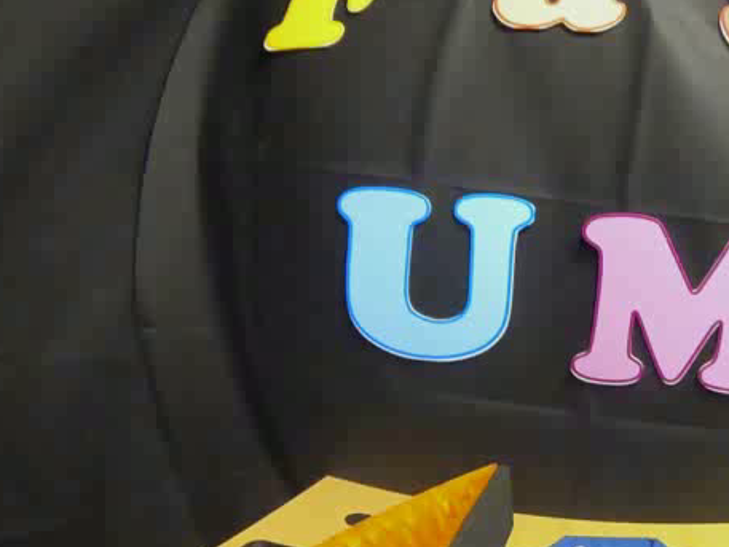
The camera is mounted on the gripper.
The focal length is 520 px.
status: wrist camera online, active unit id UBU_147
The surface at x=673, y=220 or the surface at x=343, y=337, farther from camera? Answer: Between the surface at x=673, y=220 and the surface at x=343, y=337, the one lying at greater depth is the surface at x=343, y=337.
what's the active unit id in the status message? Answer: UBU_147
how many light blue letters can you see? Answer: there's just one light blue letter.
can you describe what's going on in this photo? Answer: colourful cut-out letters are stuck on a creased black backdrop, with a u and part of an m in the middle and bits of other letters cut off at the top. along the bottom there's a tan surface with dark spots, a pointed orange shape with a dark side, and the top of something blue.
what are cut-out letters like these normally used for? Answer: spelling out words on a display
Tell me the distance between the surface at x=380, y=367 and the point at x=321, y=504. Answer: The distance separating the surface at x=380, y=367 and the point at x=321, y=504 is roughly 32.9 centimeters.
